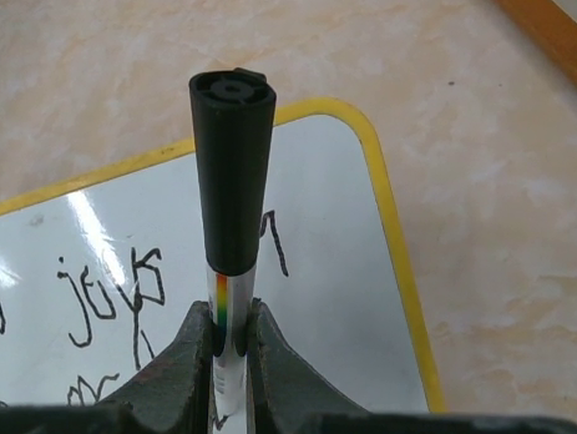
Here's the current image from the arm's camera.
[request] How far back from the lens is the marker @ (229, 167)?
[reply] Looks like 2.9 inches.
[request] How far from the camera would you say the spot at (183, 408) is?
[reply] Its depth is about 2.9 inches.
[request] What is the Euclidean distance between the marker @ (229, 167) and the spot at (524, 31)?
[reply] Straight line: 12.0 inches.
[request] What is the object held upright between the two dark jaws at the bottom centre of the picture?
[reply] A marker pen
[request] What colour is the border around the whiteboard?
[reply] The border around the whiteboard is yellow.
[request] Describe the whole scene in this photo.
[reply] A gripper with dark jaws holds a marker upright over a whiteboard that has dark handwriting on it. The board lies on a pale, mottled surface, and a strip of brownish-orange material crosses the top right corner.
